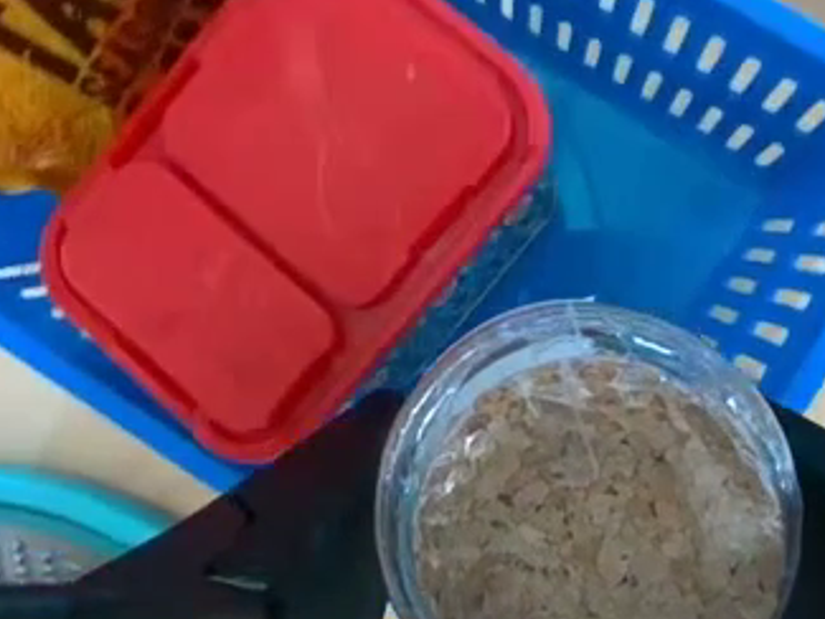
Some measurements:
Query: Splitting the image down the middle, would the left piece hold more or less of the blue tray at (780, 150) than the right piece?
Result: less
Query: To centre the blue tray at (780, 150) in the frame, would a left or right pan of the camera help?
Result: right
